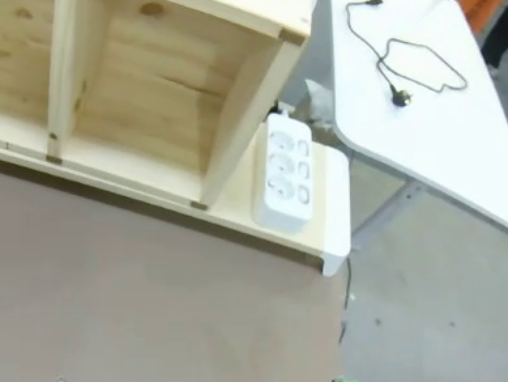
width of the white power strip at x=284, y=191? Tell me briefly. My estimate is 7.8cm.
